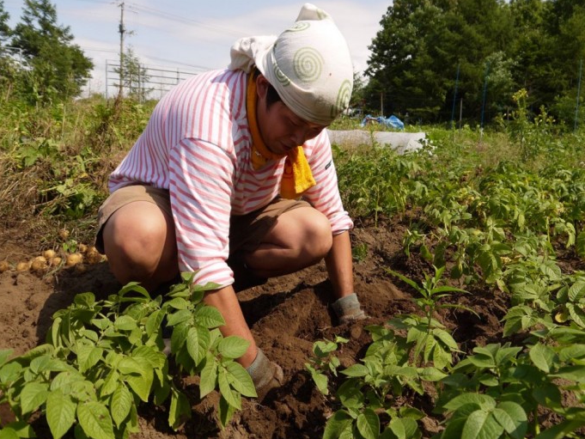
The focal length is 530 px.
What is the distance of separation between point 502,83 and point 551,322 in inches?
1035

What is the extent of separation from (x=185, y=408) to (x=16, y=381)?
0.51 meters

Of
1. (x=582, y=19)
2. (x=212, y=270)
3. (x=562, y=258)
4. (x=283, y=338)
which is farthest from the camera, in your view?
(x=582, y=19)

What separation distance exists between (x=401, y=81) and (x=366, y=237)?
31.9 metres

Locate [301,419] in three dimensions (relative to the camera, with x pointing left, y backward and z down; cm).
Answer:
(-3, -180, 68)

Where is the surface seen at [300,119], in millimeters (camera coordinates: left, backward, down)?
(-27, -1878, -352)

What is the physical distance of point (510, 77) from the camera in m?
25.1

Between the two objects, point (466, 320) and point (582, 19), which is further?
point (582, 19)

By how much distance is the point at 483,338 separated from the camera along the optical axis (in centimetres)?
219

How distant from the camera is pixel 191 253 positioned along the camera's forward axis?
1.84 meters

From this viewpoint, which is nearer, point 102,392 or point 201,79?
point 102,392

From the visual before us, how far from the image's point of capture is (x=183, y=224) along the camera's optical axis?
1.87 meters

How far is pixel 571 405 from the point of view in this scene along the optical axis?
1.82 meters

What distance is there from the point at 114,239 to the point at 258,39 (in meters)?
0.95

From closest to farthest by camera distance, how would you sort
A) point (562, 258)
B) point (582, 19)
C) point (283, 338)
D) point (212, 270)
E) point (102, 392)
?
point (102, 392) < point (212, 270) < point (283, 338) < point (562, 258) < point (582, 19)

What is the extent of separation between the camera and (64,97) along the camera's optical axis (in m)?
6.78

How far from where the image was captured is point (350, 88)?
6.21 feet

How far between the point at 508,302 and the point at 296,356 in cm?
111

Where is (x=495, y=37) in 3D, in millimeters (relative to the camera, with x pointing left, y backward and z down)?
(-12265, -32154, -11017)

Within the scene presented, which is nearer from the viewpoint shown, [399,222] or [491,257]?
[491,257]

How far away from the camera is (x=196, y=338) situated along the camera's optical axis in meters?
1.42

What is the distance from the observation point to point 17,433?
4.11ft

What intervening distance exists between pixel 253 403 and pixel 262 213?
967 mm
